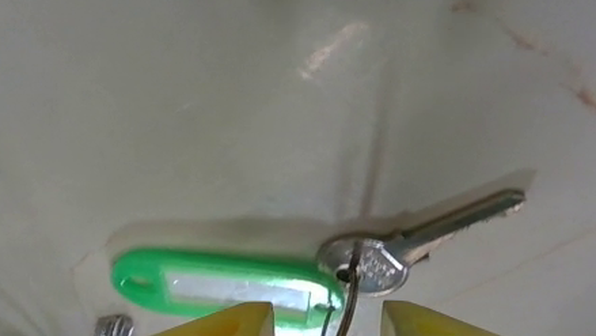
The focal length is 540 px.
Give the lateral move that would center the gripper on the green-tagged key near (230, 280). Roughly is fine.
left: 0.02 metres

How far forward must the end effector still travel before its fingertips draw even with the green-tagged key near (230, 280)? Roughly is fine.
0.02 metres

